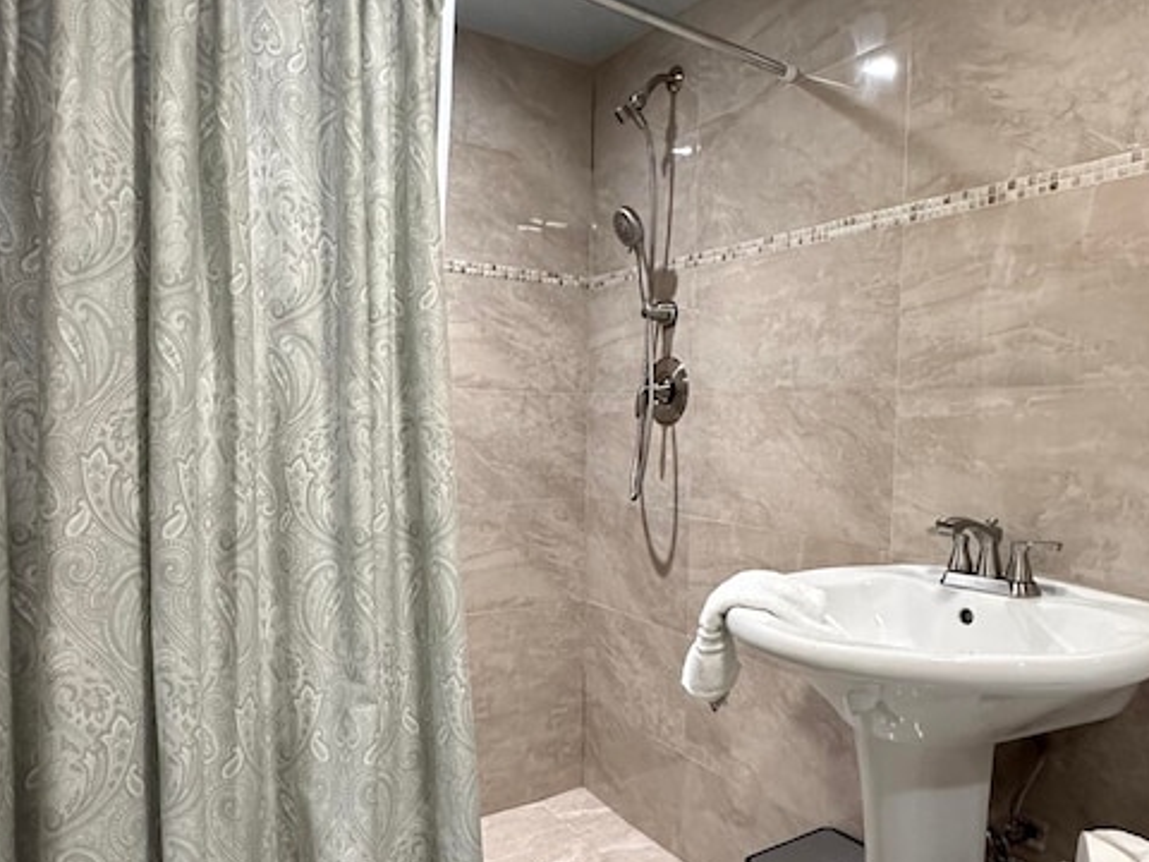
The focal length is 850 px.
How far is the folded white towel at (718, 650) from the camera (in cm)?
122.3
